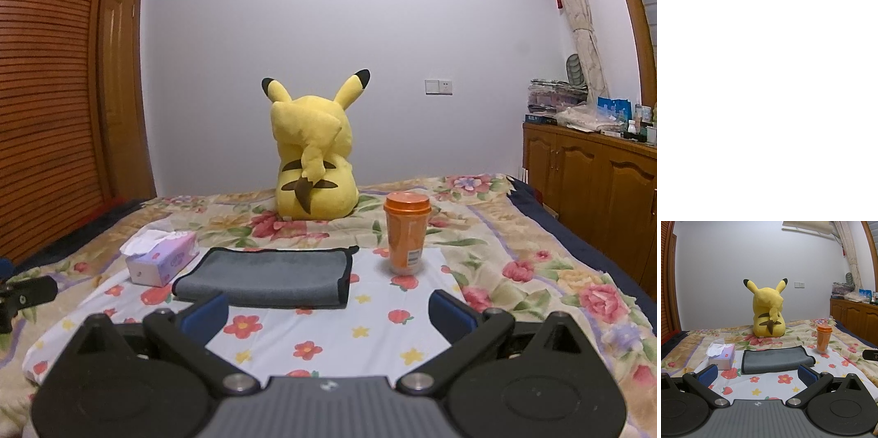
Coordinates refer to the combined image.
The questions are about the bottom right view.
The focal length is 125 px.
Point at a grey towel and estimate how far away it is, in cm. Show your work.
Position in the image: (776, 358)
Edge pixels: (741, 362), (813, 356)
Span in the image = sqrt((813 - 741)^2 + (362 - 356)^2) = 72 px
Real span: about 30.3 cm
Distance = focal length * real span / span in the image = 125 * 30.3 / 72 = 52.6 cm
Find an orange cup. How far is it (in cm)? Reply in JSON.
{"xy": [823, 338], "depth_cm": 54.0}
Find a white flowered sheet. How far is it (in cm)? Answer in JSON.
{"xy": [769, 383], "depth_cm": 40.0}
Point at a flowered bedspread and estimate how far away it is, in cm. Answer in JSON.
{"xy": [804, 328], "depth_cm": 101.4}
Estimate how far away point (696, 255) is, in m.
1.443
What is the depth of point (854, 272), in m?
1.292
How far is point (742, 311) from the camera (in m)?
1.818
